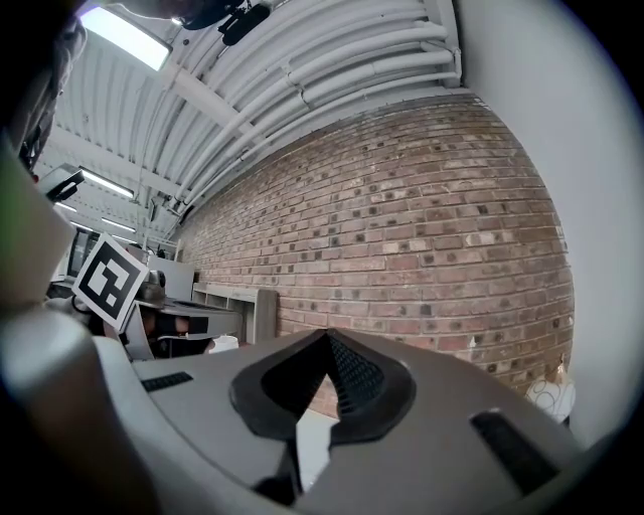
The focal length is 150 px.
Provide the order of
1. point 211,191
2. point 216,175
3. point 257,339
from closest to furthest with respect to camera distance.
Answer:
point 257,339, point 216,175, point 211,191

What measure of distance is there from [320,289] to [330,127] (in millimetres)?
1145

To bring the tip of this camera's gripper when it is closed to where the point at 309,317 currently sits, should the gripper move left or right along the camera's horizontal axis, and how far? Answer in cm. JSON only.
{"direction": "left", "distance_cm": 6.7}

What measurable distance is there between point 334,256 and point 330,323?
11.24 inches

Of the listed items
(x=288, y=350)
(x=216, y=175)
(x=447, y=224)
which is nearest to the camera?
(x=288, y=350)

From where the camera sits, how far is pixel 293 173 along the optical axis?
0.974 m

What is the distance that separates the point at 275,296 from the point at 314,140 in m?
1.110

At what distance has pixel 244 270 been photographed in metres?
0.974

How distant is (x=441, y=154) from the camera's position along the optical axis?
1.747ft

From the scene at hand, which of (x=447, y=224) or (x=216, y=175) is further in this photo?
(x=216, y=175)

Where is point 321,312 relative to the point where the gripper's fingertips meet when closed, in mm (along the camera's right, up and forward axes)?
(-12, -190, 531)

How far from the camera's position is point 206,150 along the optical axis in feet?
3.460

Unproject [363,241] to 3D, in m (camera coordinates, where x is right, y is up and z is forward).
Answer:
(0.158, 0.059, 0.625)

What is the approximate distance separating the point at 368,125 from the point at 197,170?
177.3cm

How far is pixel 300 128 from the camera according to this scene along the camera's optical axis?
1.015 meters

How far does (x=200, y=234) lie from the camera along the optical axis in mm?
1664

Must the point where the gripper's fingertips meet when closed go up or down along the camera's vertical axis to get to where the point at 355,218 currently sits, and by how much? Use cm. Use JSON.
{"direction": "up", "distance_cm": 22.1}

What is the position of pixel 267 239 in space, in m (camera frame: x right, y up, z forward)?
(-0.371, 0.103, 0.925)

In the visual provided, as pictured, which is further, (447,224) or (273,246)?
(273,246)

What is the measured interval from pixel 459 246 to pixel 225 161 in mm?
1886

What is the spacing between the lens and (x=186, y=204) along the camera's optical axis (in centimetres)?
187.5

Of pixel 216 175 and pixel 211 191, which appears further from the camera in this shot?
pixel 211 191

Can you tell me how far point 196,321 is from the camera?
12.1 cm

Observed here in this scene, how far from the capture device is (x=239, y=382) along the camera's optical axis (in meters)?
0.045

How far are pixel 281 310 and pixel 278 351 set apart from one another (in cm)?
73.6

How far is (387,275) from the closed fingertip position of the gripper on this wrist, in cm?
50.4

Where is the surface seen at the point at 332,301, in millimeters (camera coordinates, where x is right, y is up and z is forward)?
(28, -190, 627)
